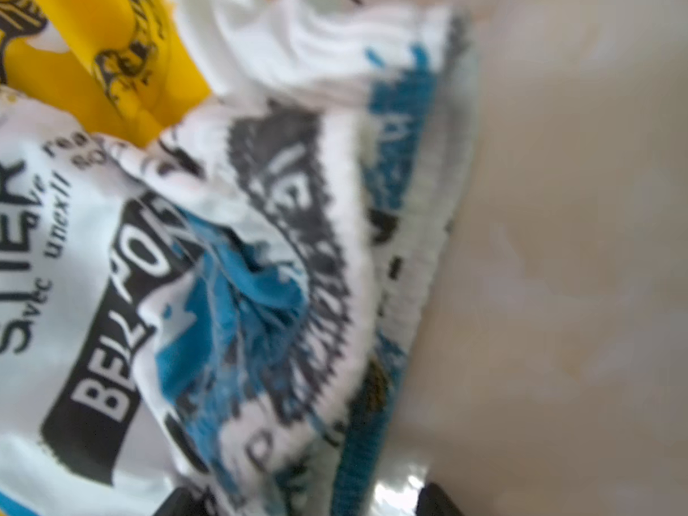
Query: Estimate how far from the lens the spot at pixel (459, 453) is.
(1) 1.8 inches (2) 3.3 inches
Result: (2)
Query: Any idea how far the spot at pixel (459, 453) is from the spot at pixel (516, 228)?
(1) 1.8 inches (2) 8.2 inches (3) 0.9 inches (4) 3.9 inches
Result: (1)
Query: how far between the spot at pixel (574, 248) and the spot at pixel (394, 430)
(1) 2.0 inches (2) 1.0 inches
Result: (1)
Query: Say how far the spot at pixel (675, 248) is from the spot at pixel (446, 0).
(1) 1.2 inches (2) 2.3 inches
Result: (2)
